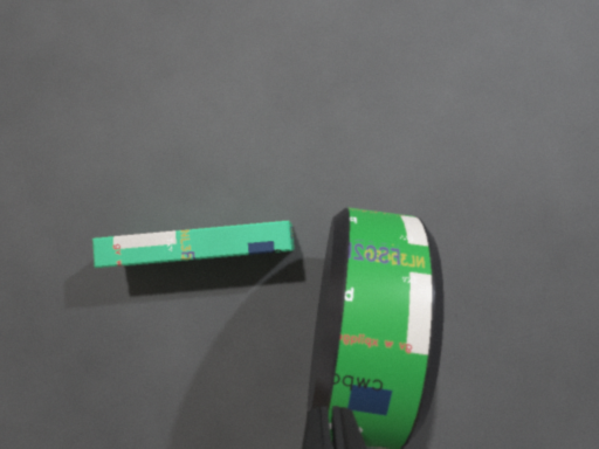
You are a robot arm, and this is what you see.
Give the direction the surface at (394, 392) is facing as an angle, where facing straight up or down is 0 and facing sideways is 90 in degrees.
18 deg

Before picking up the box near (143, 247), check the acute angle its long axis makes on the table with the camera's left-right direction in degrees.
5 deg

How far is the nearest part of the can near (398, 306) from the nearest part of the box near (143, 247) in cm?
1.5cm

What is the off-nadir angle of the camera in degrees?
3 deg

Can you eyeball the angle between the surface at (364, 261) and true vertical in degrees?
56 deg

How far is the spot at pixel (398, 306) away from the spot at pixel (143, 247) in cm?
11.2cm

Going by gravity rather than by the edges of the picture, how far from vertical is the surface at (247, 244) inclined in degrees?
90 deg

